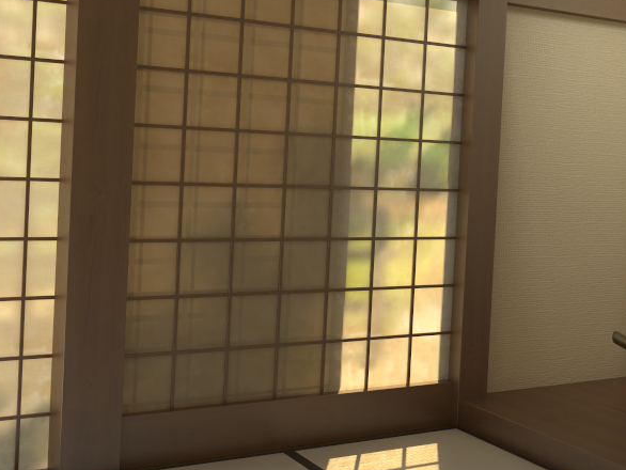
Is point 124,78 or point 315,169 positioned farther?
point 315,169

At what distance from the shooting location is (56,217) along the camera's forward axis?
13.3 ft

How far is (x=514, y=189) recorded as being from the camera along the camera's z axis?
511cm

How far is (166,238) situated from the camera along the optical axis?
165 inches

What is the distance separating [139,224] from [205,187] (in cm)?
34

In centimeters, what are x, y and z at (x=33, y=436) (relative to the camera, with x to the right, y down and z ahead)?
(-118, 85, 413)

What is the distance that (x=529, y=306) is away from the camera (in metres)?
5.25

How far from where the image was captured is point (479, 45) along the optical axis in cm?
480

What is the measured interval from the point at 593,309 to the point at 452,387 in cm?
109

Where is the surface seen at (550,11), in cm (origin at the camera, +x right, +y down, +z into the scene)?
(130, -123, 509)

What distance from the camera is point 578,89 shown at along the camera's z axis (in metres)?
5.27

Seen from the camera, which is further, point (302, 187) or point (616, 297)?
point (616, 297)

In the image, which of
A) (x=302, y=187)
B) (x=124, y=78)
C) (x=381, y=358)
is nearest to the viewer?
(x=124, y=78)

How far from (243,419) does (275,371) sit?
0.27 meters

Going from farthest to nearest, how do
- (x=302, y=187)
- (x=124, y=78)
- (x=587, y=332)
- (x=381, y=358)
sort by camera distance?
(x=587, y=332)
(x=381, y=358)
(x=302, y=187)
(x=124, y=78)

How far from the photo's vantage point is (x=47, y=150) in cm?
402

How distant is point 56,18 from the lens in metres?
3.97

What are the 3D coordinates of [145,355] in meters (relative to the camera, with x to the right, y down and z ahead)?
(-0.73, 0.52, 4.21)

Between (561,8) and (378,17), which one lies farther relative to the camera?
(561,8)

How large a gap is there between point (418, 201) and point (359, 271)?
0.48 meters

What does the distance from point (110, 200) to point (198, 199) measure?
0.44 m

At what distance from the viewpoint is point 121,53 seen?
3.92m

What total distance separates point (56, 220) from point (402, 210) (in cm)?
170
